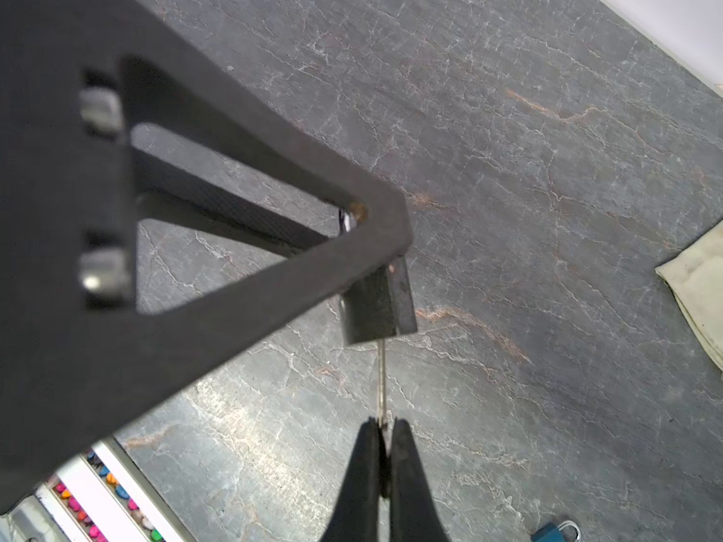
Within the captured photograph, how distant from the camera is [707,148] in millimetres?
349

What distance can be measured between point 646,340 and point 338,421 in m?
0.31

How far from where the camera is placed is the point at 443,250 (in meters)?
0.33

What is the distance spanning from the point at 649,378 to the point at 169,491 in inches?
17.68

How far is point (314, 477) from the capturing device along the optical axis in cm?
28.9

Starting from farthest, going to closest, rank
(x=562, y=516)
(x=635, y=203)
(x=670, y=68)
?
(x=670, y=68) > (x=635, y=203) > (x=562, y=516)

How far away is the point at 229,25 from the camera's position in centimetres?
37.3

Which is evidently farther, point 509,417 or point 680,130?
point 680,130

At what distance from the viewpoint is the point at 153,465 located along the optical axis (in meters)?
0.29

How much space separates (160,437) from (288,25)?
423mm

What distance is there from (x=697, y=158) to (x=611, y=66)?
144 millimetres

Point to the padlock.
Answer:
(550, 540)

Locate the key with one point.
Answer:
[381,378]

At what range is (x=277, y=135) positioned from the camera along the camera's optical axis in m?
0.07

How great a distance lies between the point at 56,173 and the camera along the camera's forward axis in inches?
1.52

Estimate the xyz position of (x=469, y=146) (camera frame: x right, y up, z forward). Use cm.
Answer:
(12.1, 13.1, 34.7)

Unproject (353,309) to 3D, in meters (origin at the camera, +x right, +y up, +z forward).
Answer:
(-0.002, -0.010, 0.088)

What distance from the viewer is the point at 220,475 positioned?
0.29m

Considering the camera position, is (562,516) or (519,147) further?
(519,147)
